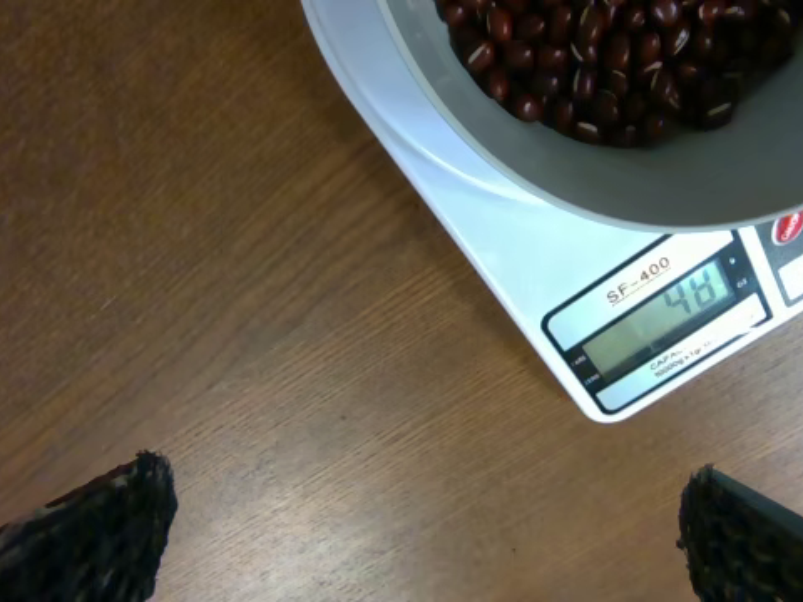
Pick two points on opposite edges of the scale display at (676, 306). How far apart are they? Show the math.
Physical span ≈ 5.2 cm
Edges: (591, 359), (725, 277)
Span in the image = sqrt((725 - 591)^2 + (359 - 277)^2) = 157 px
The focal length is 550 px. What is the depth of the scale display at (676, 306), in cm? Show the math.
Distance from the camera = focal length * physical span / span in the image = 550 * 5.2 / 157 = 18.2 cm
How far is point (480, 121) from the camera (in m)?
0.100
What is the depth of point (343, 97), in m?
0.167
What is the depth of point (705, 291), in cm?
18.1
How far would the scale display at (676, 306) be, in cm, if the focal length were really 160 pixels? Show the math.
Distance from the camera = focal length * physical span / span in the image = 160 * 5.2 / 157 = 5.3 cm
